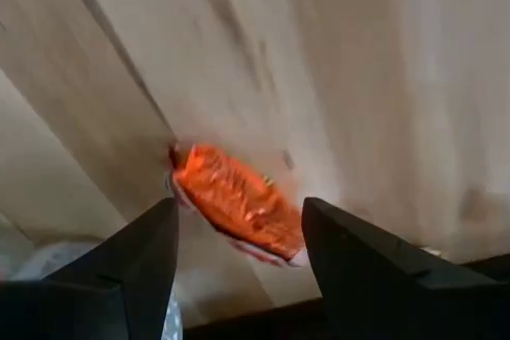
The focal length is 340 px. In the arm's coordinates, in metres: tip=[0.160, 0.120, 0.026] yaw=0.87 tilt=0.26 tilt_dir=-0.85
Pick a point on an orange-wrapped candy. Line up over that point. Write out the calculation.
Orange-wrapped candy: at (240, 201)
Where the gripper would land: (242, 137)
Offset right in the picture: about 0.000 m
Offset up in the picture: about -0.021 m
Picture right, in the arm's axes = (cos(yaw), sin(yaw)) = (cos(0.87), sin(0.87)) = (0.645, 0.764)
Picture up, in the arm's axes = (-sin(yaw), cos(yaw)) = (-0.764, 0.645)
Move = offset right * picture right + offset up * picture up = 0.000 * (0.645, 0.764) + (-0.021) * (-0.764, 0.645) = (0.016, -0.014) m
Goal = tip + move = (0.160, 0.120) + (0.016, -0.014) = (0.176, 0.106) m
Length of the move = sqrt(0.016^2 + (-0.014)^2) = 0.021 m
Lined up before moving (within 0.02 m)? 0.021 >= 0.02, so no
